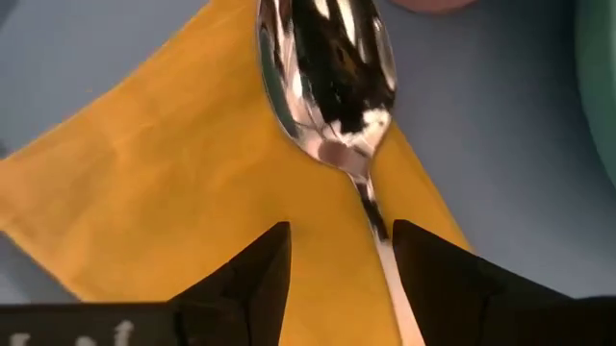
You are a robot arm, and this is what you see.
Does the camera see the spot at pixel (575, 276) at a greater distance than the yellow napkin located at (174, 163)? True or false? True
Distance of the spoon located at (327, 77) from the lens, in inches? The spoon located at (327, 77) lies at roughly 3.8 inches from the camera.
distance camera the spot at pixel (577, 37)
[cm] Along the camera's viewing axis, the spot at pixel (577, 37) is 10.5 centimeters out.
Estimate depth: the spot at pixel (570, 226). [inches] The spot at pixel (570, 226) is at a depth of 4.8 inches.
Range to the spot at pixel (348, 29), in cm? Measured from the camera, the spot at pixel (348, 29) is 9.4 centimeters away.
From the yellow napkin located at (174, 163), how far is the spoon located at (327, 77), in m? The estimated distance from the spoon located at (327, 77) to the yellow napkin located at (174, 163) is 0.059 meters.
